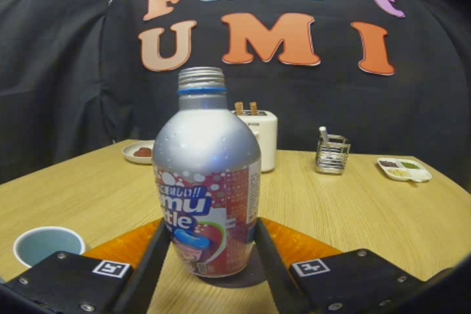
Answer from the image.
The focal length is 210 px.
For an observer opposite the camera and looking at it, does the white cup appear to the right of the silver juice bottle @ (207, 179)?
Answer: Yes
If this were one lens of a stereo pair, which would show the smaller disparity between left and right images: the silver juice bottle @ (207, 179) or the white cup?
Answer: The white cup
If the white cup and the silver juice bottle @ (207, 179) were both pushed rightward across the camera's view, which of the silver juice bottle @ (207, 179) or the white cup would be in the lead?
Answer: The silver juice bottle
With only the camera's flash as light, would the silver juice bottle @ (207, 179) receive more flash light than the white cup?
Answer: Yes
